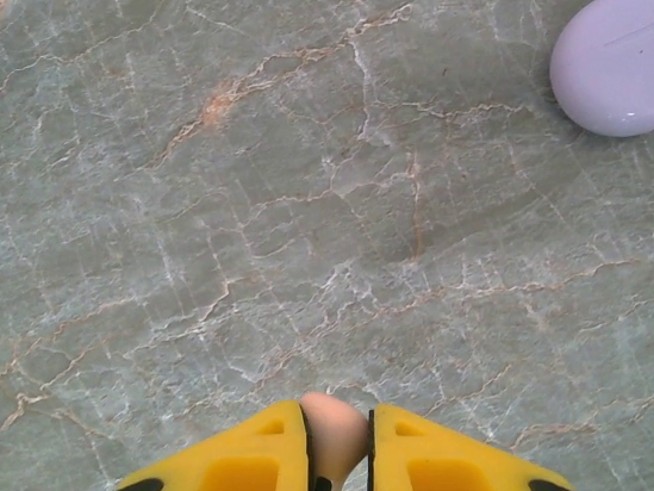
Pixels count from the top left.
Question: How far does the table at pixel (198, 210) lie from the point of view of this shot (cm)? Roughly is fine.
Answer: The depth is 20 cm.

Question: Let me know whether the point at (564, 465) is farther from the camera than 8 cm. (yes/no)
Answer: yes

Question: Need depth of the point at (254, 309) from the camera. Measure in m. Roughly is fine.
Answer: 0.19 m from the camera.

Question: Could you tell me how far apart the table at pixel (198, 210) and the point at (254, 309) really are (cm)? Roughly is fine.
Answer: I'd say 5 cm.

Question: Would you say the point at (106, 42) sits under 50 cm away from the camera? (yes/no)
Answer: yes

